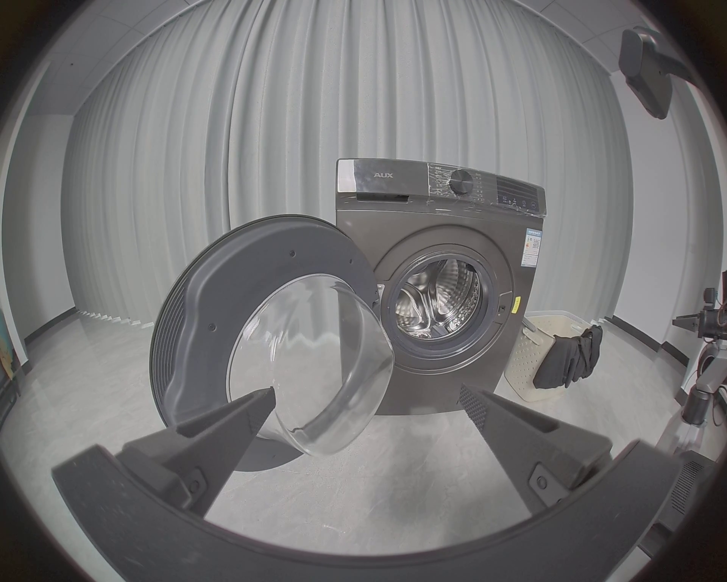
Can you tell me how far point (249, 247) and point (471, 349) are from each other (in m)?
0.649

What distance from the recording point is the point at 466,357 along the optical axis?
22.82 inches

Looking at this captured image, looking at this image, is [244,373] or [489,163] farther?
[489,163]

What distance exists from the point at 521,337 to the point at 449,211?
70.9 centimetres

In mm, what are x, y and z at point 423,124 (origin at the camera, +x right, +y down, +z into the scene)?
(291, -806, 758)

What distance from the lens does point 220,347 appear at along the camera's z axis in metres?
0.181

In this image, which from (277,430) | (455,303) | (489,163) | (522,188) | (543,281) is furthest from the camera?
(543,281)

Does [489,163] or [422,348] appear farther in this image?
[489,163]

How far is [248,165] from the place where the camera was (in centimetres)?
83.2

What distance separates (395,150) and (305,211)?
550 mm

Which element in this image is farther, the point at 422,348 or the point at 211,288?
the point at 422,348

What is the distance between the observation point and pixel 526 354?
67.9 cm

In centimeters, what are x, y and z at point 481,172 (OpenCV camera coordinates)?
(29.7, -29.7, 40.3)

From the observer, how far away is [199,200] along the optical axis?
0.844 meters

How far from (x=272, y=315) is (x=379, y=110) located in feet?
3.452

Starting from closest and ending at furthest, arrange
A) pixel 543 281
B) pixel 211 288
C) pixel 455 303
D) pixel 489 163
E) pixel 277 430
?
pixel 211 288 → pixel 277 430 → pixel 455 303 → pixel 489 163 → pixel 543 281

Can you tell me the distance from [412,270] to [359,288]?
168 mm

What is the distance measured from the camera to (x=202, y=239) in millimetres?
929

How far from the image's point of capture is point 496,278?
0.498 m

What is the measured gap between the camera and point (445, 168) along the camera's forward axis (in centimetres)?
40.5

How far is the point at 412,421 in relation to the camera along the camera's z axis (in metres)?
0.655

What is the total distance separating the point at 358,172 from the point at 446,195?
0.211 meters

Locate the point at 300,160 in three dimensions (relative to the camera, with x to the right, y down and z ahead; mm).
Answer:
(-302, -627, 818)
